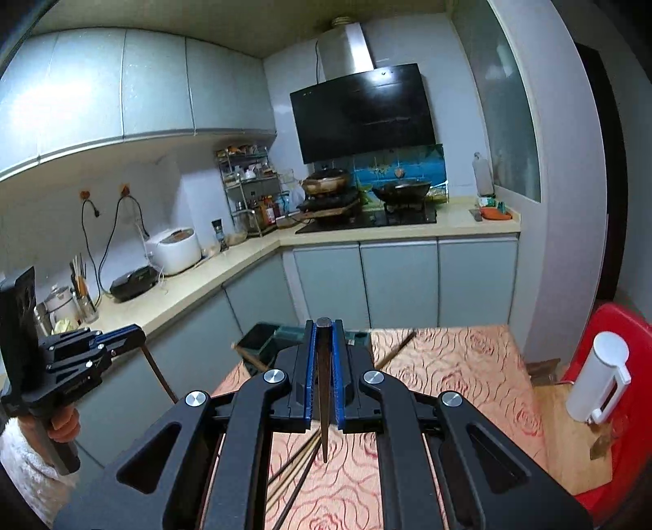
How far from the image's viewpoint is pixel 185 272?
1.106 meters

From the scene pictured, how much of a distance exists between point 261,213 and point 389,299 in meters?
0.936

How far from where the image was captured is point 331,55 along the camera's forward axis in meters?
1.191

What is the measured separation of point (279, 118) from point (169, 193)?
0.954m

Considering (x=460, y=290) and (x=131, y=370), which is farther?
(x=460, y=290)

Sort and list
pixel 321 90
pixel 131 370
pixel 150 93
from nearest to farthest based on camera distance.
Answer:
pixel 131 370, pixel 150 93, pixel 321 90

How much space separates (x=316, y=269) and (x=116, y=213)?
1.200m

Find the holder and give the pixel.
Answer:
[265, 343]

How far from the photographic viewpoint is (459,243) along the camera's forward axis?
970 millimetres

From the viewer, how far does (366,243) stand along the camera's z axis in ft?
3.788

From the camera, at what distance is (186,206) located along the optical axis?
122.6 cm

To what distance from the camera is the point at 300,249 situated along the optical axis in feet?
4.288

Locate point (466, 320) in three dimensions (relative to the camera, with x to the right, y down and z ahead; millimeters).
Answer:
(709, 263, 1090)

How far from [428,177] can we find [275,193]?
3.507ft

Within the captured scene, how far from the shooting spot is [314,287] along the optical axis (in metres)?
1.374

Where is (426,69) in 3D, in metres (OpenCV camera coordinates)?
(0.639, -1.234, 1.097)

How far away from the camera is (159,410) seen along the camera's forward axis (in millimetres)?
634

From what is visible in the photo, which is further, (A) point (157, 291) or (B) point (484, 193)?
(B) point (484, 193)
